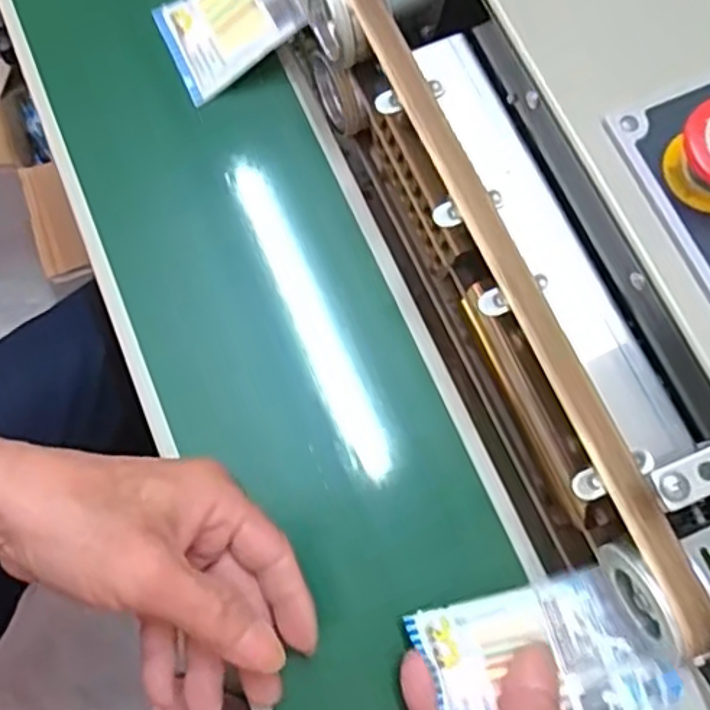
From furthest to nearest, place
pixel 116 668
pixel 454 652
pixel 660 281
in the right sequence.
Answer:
1. pixel 116 668
2. pixel 454 652
3. pixel 660 281

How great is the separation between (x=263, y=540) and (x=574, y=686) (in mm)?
140

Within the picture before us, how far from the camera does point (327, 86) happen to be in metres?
0.439

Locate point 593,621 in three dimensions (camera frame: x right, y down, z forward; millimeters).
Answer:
(98, 111, 366)

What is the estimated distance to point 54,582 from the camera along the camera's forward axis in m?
0.314

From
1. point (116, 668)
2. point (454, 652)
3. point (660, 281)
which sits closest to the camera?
point (660, 281)

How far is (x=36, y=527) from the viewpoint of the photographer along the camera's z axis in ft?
1.012

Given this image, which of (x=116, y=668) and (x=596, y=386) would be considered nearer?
(x=596, y=386)

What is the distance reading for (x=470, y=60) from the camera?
372mm

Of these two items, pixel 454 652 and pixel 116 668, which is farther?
pixel 116 668

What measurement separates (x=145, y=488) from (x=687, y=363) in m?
0.221

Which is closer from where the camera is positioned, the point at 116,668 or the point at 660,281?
the point at 660,281

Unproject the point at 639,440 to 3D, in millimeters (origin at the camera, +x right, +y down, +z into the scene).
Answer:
(110, 32, 338)

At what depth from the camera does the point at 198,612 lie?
1.046 ft

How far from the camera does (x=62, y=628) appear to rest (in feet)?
3.224

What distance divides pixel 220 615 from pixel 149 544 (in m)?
0.041

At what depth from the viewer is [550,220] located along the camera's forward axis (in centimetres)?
35.9

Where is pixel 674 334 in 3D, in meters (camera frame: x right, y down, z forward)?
(0.123, -0.010, 0.333)

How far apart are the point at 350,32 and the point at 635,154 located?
5.76 inches

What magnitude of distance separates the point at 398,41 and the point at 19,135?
792 mm

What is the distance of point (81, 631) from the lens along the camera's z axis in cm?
97.0

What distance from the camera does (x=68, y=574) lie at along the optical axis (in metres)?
0.311

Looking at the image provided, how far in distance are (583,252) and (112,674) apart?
821 mm
